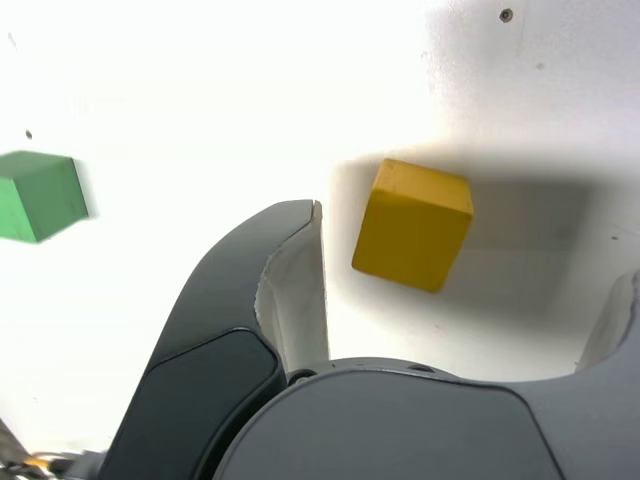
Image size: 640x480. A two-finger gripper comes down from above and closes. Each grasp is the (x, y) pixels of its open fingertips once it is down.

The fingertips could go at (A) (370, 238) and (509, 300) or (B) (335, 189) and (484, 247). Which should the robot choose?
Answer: B

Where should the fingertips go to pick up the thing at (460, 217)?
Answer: [[347, 194], [478, 232]]

